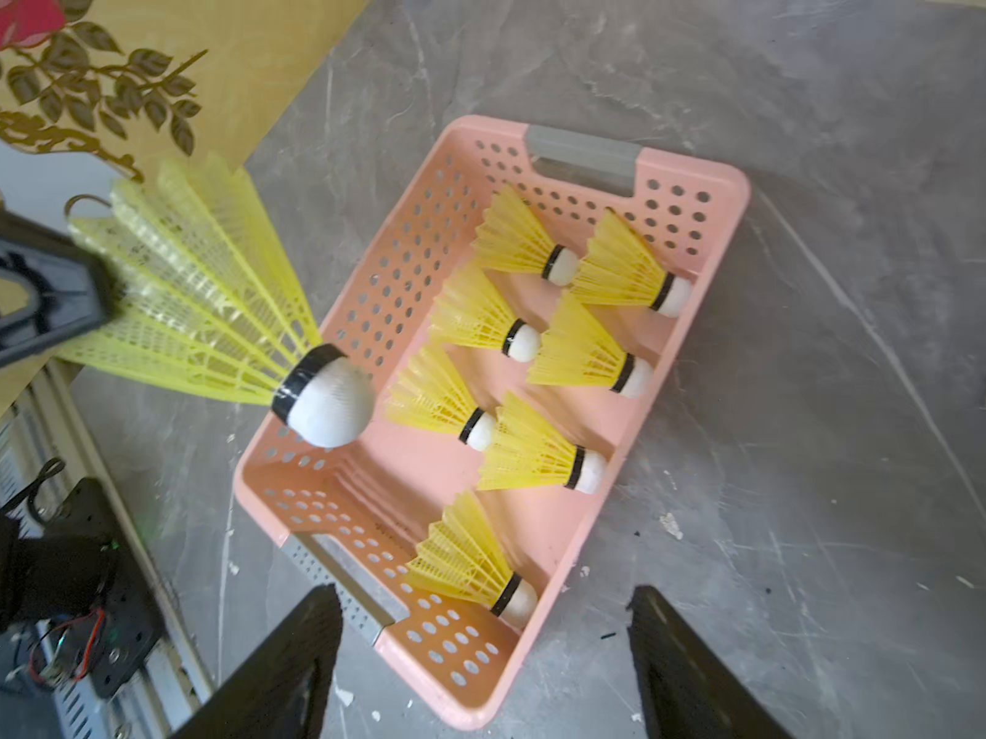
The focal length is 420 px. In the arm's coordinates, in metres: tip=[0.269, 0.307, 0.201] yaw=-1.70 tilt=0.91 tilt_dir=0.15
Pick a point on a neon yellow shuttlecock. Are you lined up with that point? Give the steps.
Neon yellow shuttlecock: at (241, 321)
Where the gripper would land if lowered vertically: (557, 586)
Gap right in the image ≈ -0.044 m
Gap up in the image ≈ 0.057 m
Image right, in the arm's axes = (cos(yaw), sin(yaw)) = (cos(-1.70), sin(-1.70)) = (-0.129, -0.992)
Image up, in the arm's axes = (-sin(yaw), cos(yaw)) = (0.992, -0.129)
Move = gap right × image right + gap up × image up = -0.044 × (-0.129, -0.992) + 0.057 × (0.992, -0.129) = (0.062, 0.036) m
Target = tip + move = (0.269, 0.307) + (0.062, 0.036) = (0.331, 0.343) m
Length of the move = √(0.062² + 0.036²) = 0.072 m
Lined up (within 0.02 m)? 0.072 ≥ 0.02, so no
